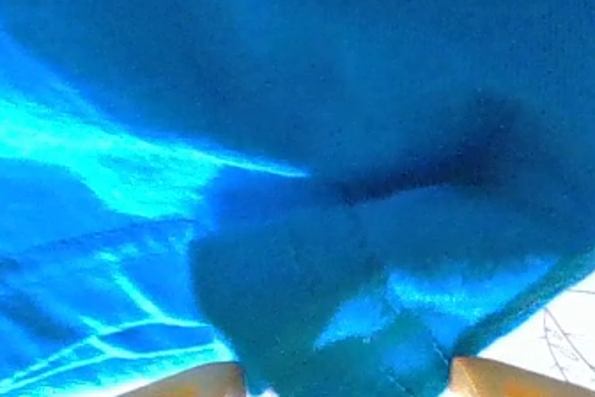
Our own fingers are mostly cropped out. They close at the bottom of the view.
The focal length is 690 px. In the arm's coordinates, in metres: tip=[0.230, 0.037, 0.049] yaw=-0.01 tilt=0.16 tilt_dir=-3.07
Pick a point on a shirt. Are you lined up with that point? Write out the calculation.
Shirt: at (335, 364)
Going straight down, the gripper lands at: (362, 318)
Error right in the image ≈ -0.004 m
Error up in the image ≈ -0.008 m
Image right, in the arm's axes = (cos(yaw), sin(yaw)) = (cos(-0.01), sin(-0.01)) = (1.000, -0.010)
Image up, in the arm's axes = (-sin(yaw), cos(yaw)) = (0.010, 1.000)
Move = error right × image right + error up × image up = -0.004 × (1.000, -0.010) + (-0.008) × (0.010, 1.000) = (-0.004, -0.008) m
New position = tip + move = (0.230, 0.037) + (-0.004, -0.008) = (0.226, 0.029) m
Length of the move = √((-0.004)² + (-0.008)²) = 0.009 m
Lined up (within 0.02 m)? 0.009 < 0.02, so yes
